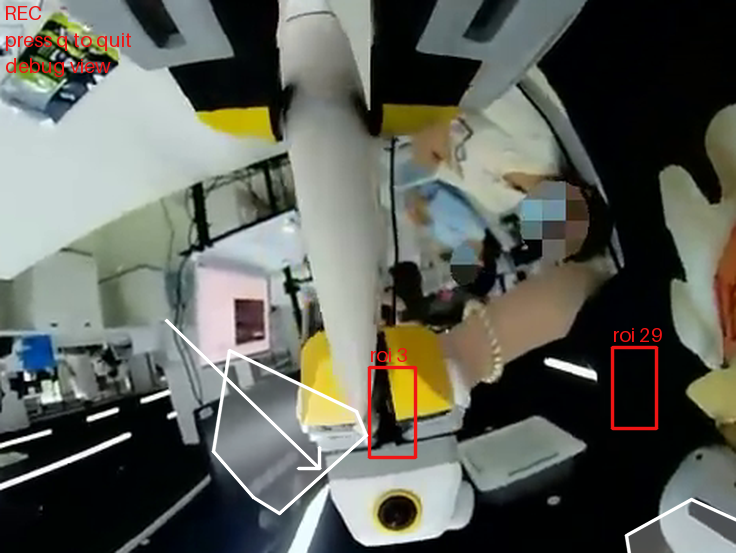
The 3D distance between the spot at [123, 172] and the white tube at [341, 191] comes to 0.58 m.
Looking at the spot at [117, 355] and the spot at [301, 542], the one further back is the spot at [117, 355].
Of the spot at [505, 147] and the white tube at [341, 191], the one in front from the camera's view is the white tube at [341, 191].
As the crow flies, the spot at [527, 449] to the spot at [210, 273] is 2.69 m.
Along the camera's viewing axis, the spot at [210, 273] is 0.68 m out.
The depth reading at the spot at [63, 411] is 3.15 m.
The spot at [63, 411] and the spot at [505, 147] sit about 5.94 m from each other.
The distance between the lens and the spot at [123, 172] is 0.46 m.
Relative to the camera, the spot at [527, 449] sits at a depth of 2.24 m.
